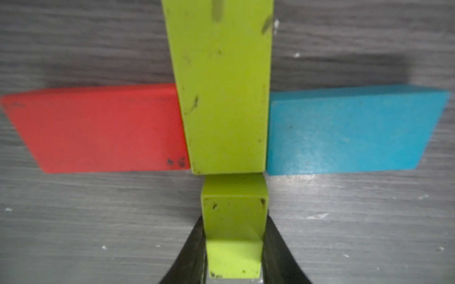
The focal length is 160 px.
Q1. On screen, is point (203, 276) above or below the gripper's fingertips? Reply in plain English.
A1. Point (203, 276) appears below the gripper's fingertips in the photo.

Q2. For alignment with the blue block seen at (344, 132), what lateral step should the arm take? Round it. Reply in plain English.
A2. 4 cm to the right to line up with the blue block seen at (344, 132).

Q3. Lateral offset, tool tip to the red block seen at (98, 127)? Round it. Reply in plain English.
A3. For the red block seen at (98, 127): 5 cm to the left.

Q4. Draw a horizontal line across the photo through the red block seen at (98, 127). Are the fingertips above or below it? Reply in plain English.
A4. In the photo, the fingertips are below the red block seen at (98, 127).

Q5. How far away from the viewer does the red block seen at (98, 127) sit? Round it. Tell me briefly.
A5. Looks like 6 cm.

